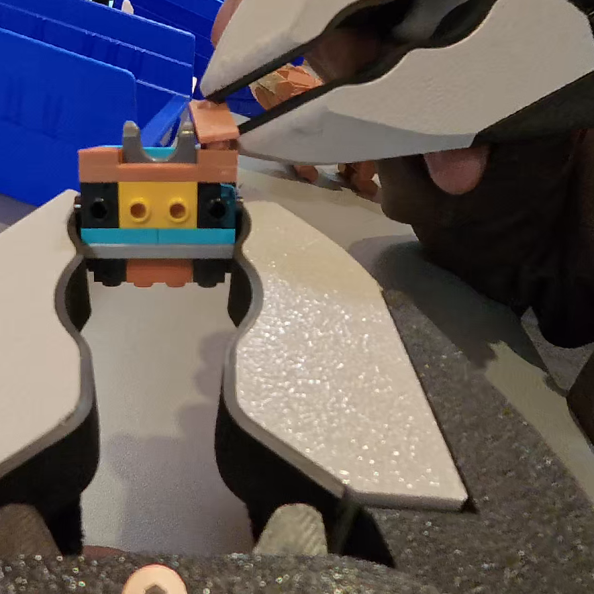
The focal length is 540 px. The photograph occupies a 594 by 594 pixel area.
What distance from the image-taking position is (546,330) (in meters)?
0.419

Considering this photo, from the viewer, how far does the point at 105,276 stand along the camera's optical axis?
0.114 metres

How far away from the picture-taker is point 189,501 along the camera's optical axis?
0.200 metres

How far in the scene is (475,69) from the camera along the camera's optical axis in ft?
0.430

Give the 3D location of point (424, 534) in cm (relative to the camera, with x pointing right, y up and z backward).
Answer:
(1.2, -2.5, -6.8)

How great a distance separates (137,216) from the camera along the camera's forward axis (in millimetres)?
105

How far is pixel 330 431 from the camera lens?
75 mm

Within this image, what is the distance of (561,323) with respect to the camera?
1.323 feet

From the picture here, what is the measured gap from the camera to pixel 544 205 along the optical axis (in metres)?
0.347

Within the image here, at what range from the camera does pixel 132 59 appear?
0.434 m
